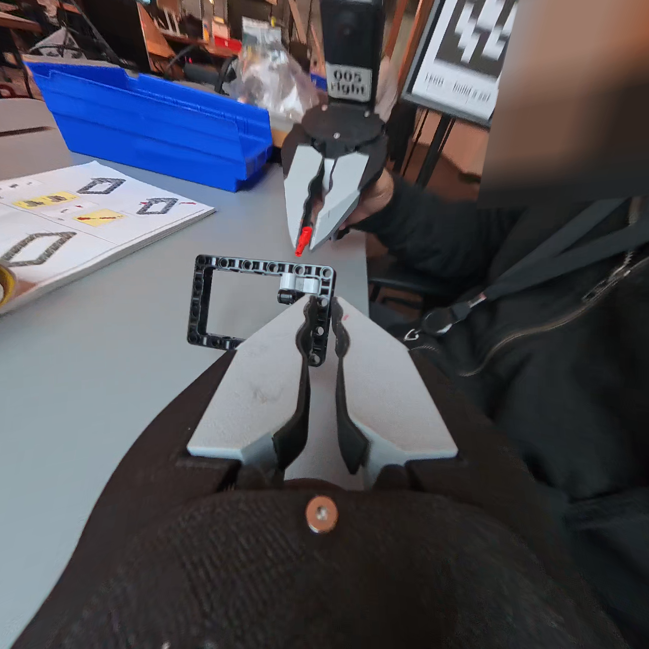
The estimated depth of the desk at (105, 351) from the camera is 194 millimeters.
Seen from the camera, point (551, 414) lies at a depth of 183 millimeters.
Point (528, 272) is at a depth of 251 millimeters.
Taking depth into account, point (528, 272) and the desk at (105, 351) are 355 millimeters apart.
The difference in camera distance, point (31, 59) minus point (212, 359), is 342 millimeters.
